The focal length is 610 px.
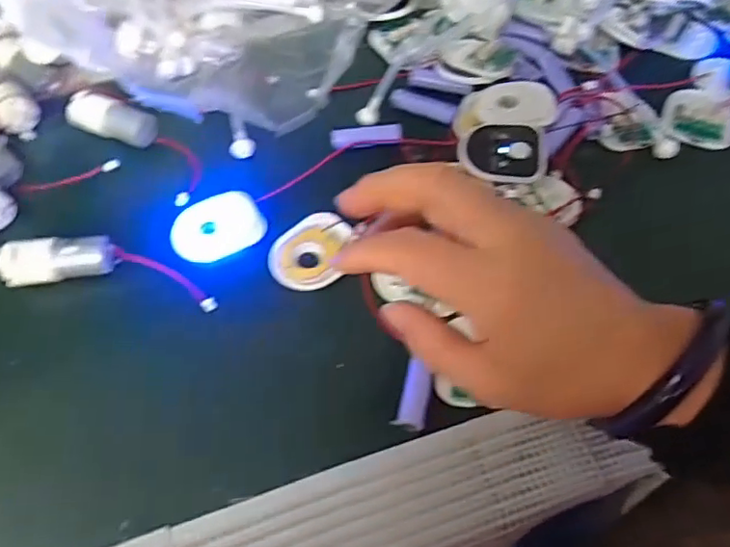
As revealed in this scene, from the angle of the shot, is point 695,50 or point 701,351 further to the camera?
point 695,50

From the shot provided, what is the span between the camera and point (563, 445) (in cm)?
32.5

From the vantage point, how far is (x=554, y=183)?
1.400 ft

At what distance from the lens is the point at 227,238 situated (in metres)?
0.400

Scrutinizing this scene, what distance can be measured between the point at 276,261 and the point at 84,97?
0.200 meters

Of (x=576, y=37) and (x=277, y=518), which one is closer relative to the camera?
(x=277, y=518)

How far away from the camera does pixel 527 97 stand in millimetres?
446

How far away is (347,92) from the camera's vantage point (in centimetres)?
48.2

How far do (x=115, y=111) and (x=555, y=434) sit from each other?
37.1 centimetres

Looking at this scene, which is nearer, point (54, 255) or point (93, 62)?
point (54, 255)

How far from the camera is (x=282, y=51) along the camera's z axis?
1.608 ft

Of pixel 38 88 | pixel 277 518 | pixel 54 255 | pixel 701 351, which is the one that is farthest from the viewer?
pixel 38 88

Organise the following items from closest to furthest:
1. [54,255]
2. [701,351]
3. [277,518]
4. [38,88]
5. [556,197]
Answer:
1. [701,351]
2. [277,518]
3. [54,255]
4. [556,197]
5. [38,88]

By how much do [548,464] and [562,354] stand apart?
0.098 m

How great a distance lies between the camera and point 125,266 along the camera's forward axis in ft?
1.292

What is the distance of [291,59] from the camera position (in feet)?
1.605

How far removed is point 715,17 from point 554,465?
426 mm

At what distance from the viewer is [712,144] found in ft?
1.442

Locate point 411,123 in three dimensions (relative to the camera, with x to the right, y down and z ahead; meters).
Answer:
(0.035, -0.114, 0.462)

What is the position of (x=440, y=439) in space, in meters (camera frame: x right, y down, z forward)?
(0.040, 0.088, 0.321)

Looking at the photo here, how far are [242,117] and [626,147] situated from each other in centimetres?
28.1

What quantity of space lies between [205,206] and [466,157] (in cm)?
18.3

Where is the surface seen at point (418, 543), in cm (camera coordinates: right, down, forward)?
(2.7, 13.5, 30.3)
